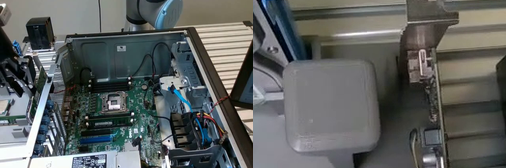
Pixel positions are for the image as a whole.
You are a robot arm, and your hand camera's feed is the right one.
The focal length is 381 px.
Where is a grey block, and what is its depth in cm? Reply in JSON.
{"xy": [331, 108], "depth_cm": 11.4}
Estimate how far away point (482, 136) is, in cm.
27.2
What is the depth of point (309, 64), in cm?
11.6
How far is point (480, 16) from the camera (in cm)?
28.8
